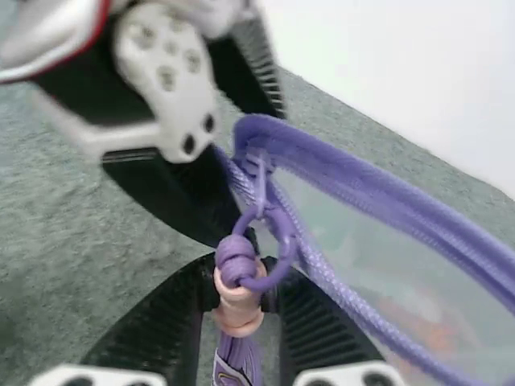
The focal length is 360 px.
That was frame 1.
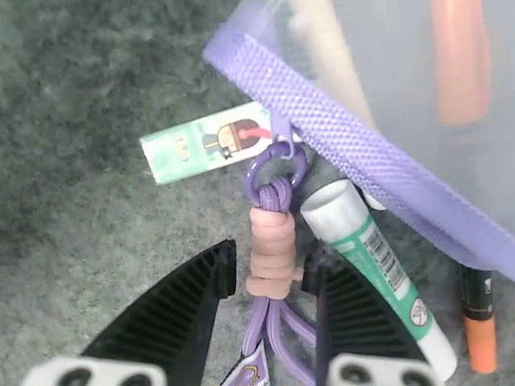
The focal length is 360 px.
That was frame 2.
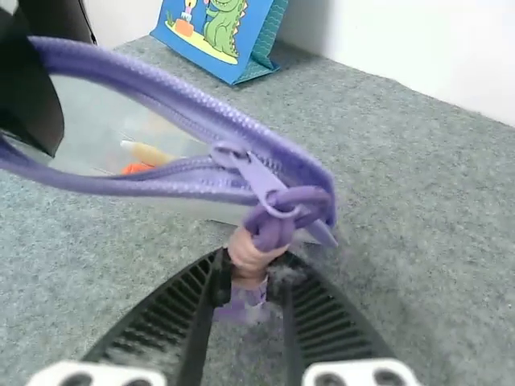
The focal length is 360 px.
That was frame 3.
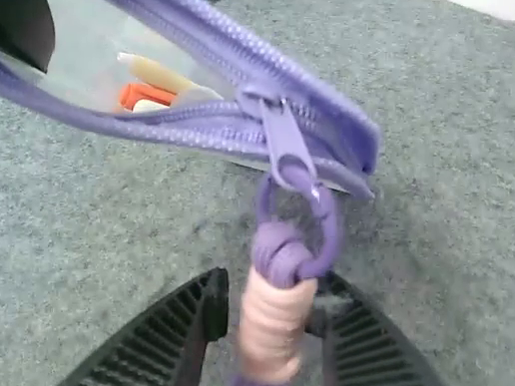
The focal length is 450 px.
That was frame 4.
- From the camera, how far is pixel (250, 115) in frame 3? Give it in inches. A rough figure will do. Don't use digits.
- Sixteen inches.
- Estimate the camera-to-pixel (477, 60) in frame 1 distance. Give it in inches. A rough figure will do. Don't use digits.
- Seventeen inches.
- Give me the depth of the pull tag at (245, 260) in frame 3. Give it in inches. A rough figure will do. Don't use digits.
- Five inches.
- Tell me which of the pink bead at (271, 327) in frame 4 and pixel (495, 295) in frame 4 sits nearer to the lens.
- The pink bead at (271, 327) in frame 4.
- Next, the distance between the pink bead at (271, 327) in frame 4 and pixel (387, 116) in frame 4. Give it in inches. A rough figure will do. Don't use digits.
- Ten inches.
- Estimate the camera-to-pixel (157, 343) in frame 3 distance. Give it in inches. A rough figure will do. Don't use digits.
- Three inches.
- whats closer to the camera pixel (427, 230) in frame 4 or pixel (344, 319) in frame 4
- Pixel (344, 319) in frame 4.
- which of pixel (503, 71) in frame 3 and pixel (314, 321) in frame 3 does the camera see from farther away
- Pixel (503, 71) in frame 3.
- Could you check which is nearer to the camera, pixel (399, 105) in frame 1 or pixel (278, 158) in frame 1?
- Pixel (278, 158) in frame 1.
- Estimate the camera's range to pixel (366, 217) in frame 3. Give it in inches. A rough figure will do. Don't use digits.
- Twelve inches.
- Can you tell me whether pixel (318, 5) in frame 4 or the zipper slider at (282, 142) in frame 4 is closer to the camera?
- The zipper slider at (282, 142) in frame 4.
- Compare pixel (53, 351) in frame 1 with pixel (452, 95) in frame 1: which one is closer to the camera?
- Pixel (53, 351) in frame 1.
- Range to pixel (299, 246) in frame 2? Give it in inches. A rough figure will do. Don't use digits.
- Five inches.
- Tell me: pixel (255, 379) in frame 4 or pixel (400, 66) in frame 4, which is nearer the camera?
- Pixel (255, 379) in frame 4.
